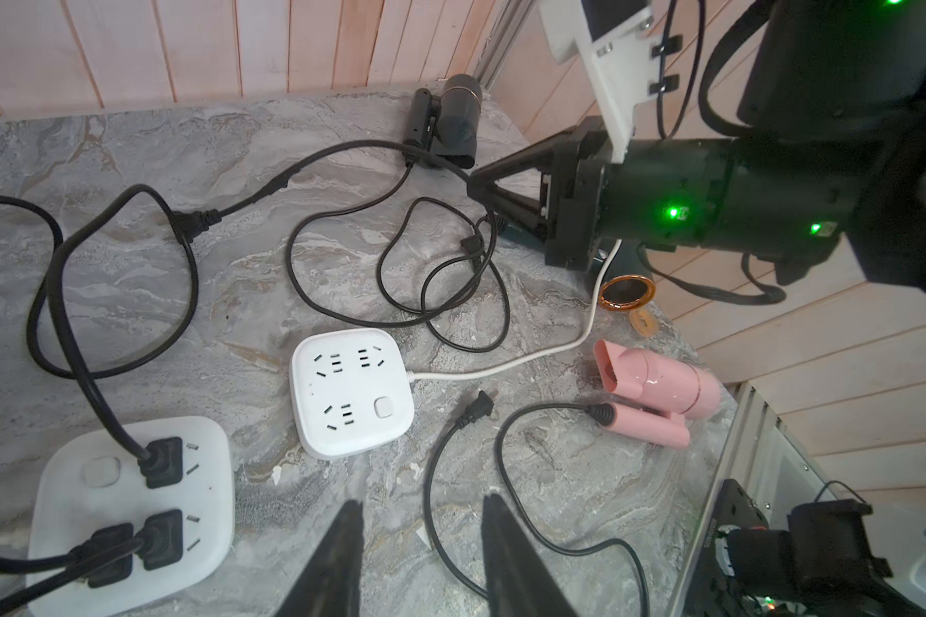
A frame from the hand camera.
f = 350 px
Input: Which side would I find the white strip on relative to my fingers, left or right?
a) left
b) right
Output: a
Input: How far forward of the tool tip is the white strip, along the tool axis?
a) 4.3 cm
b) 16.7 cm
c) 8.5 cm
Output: b
